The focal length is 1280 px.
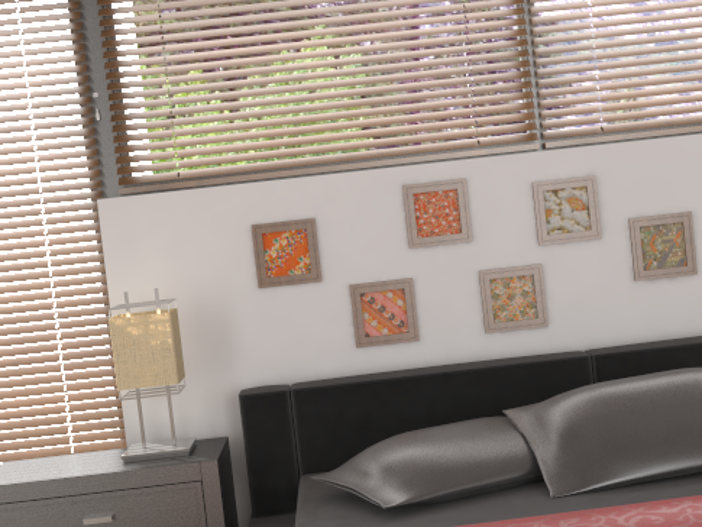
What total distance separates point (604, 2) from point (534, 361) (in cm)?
128

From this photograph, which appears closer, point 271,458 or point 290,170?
point 271,458

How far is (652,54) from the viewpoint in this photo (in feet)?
14.3

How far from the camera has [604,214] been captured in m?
4.05

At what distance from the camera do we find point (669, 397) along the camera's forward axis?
3343mm

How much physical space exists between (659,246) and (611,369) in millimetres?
455

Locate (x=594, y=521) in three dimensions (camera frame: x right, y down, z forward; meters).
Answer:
(0.53, 0.56, 2.78)

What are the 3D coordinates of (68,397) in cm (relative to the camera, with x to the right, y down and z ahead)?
(-95, 45, 432)

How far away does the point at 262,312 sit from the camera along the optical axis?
13.3 ft

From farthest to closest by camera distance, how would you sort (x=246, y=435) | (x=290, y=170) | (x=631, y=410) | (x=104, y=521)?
1. (x=290, y=170)
2. (x=246, y=435)
3. (x=104, y=521)
4. (x=631, y=410)

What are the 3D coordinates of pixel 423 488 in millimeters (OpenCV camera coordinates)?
(182, 564, 3206)

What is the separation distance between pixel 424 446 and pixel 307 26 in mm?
1655

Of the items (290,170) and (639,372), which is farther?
(290,170)

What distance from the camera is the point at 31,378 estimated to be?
14.2 ft

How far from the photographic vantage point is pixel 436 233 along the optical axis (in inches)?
159

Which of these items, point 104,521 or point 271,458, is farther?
point 271,458

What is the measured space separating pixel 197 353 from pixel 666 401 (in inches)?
58.5

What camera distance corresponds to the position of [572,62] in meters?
4.37

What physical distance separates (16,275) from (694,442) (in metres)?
2.29

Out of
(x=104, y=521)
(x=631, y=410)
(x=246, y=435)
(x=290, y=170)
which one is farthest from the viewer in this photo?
(x=290, y=170)

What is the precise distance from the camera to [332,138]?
14.1 feet

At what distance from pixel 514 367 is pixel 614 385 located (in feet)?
1.65

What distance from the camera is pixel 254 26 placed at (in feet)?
14.1
